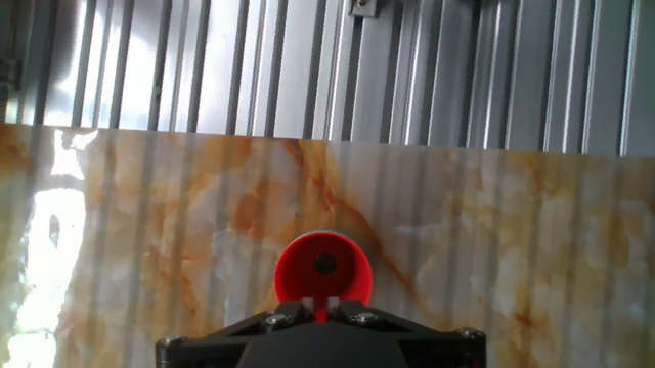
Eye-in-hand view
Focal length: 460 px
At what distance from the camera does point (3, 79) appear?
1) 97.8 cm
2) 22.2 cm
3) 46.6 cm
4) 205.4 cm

3) 46.6 cm

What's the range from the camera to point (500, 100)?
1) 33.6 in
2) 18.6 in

2) 18.6 in

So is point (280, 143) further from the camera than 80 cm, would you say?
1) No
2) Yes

1) No

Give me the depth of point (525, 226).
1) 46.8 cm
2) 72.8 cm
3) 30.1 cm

1) 46.8 cm

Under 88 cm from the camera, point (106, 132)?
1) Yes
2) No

1) Yes

